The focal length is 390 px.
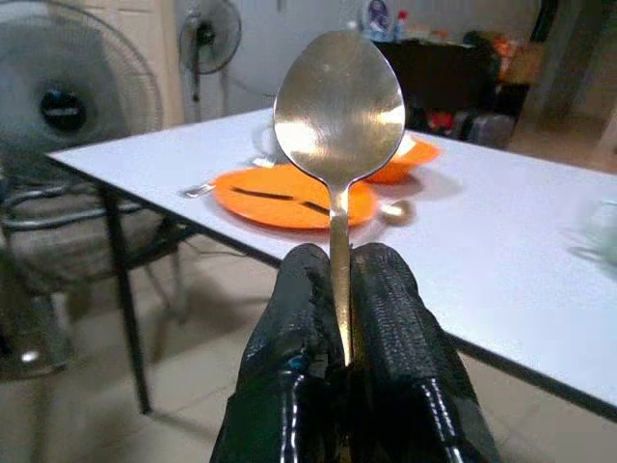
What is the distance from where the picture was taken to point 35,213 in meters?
1.038

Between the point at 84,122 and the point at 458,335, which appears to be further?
the point at 84,122

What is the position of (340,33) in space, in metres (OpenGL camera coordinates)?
(0.012, 0.065, -0.131)

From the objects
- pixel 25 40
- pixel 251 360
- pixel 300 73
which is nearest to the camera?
pixel 251 360

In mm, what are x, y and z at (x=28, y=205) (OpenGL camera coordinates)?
(-760, 62, -1074)

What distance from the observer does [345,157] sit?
0.409 feet

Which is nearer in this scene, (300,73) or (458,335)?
(300,73)

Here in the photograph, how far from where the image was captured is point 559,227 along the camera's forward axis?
0.545 m

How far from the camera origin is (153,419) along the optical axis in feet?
3.210

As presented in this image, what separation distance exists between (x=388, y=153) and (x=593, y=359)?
0.321 meters

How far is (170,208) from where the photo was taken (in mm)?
508

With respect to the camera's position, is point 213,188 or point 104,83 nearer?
point 213,188

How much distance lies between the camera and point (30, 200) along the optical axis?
3.609 feet

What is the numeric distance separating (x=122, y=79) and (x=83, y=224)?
0.380 meters

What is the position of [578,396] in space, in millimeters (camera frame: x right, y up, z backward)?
(205, -127, -294)

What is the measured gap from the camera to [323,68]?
12.8 cm

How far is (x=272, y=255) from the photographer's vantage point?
1.392ft

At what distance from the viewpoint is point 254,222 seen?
19.10 inches

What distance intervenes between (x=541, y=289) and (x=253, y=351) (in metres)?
0.431

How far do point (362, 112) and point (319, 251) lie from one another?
0.054m

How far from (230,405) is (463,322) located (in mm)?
334

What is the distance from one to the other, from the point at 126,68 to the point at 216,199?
645 mm

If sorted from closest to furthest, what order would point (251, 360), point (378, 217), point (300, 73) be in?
point (251, 360) → point (300, 73) → point (378, 217)
